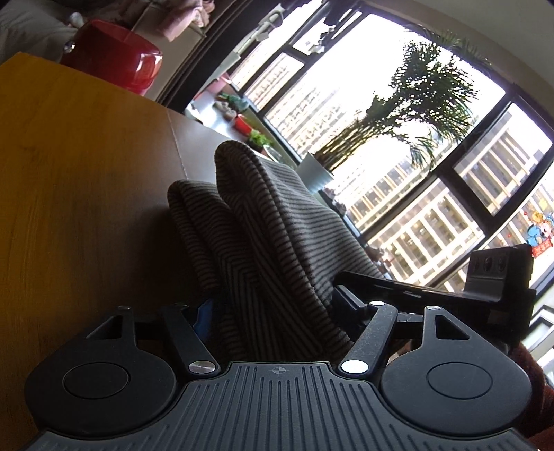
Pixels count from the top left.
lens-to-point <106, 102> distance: 22.6 cm
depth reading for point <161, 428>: 3.9 cm
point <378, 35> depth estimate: 212.9 cm
